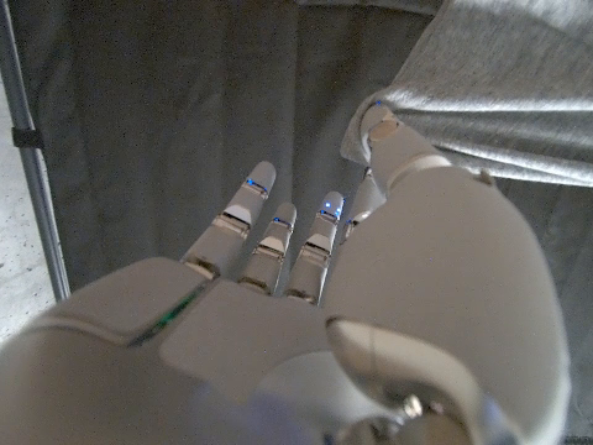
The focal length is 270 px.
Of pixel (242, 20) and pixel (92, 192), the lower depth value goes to pixel (242, 20).
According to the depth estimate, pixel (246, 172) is forty-four centimetres from the camera.
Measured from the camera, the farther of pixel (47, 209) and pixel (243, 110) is pixel (47, 209).
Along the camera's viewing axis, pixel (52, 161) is forty-five centimetres out.
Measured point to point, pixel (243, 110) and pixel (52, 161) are thirty centimetres apart.
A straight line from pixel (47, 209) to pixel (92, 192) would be eight centimetres long.
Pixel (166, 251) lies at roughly forty-nine centimetres from the camera.
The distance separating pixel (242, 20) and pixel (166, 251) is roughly thirty-five centimetres.
